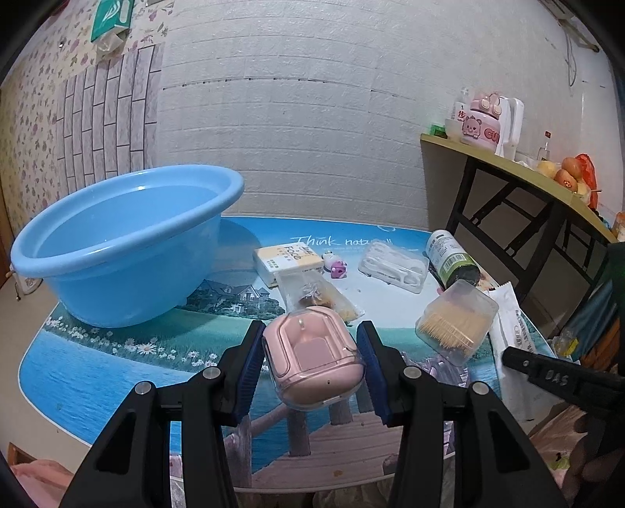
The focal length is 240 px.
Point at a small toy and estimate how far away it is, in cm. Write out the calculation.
Location: (335, 265)
Opposite edges: (325, 251), (343, 277)
Apparent span = √((343 − 325)² + (277 − 251)²) = 32 px
True span ≈ 3.6 cm
Distance from the camera = focal length × true span / apparent span = 240 × 3.6 / 32 = 27.0 cm
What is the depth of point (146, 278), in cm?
13.5
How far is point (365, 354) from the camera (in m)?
0.101
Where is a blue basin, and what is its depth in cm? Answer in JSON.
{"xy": [122, 249], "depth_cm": 9.8}
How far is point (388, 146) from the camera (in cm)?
70.3
